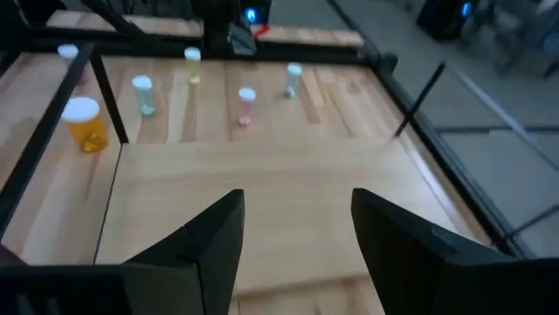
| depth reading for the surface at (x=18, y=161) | 169 mm |
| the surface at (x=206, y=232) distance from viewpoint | 71 mm |
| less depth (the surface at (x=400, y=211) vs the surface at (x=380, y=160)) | The surface at (x=400, y=211) |
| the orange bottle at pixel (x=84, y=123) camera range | 367 mm |
